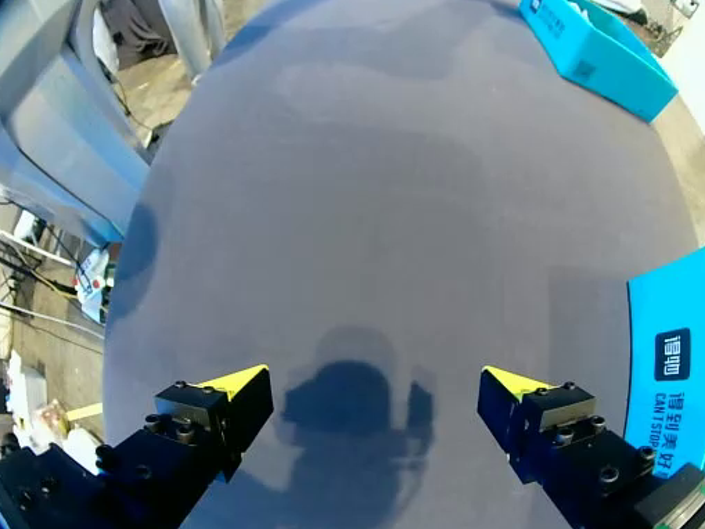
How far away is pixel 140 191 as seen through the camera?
30.4cm

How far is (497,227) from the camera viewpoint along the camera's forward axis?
27.4 cm

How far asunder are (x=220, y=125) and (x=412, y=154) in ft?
0.826

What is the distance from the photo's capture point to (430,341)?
0.245 m

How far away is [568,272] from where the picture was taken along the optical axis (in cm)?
25.7

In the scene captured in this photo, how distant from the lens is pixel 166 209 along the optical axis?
0.293 m

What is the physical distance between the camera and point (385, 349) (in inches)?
9.63

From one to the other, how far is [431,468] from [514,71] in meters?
0.577

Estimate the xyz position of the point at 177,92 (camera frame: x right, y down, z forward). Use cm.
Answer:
(-120.3, -114.6, 144.8)

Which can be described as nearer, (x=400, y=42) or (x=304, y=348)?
(x=304, y=348)

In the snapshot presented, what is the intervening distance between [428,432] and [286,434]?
0.416ft

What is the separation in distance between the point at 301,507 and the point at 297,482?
30 mm

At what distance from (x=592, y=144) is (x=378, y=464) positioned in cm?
51.9

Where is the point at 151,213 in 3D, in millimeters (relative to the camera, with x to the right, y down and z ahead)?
(-248, -61, 293)

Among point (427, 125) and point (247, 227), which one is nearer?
point (247, 227)

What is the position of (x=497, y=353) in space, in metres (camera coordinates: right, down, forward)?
(0.134, 0.084, 0.238)

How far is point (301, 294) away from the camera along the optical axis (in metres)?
0.261

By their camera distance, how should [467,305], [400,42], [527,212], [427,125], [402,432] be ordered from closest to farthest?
[402,432]
[467,305]
[527,212]
[427,125]
[400,42]

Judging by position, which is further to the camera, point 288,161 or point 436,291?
point 288,161

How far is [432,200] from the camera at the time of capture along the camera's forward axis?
0.936 ft

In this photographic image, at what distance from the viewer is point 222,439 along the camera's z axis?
6.7cm

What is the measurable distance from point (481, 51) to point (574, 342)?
0.482 m

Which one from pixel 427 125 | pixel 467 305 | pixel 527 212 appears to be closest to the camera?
pixel 467 305
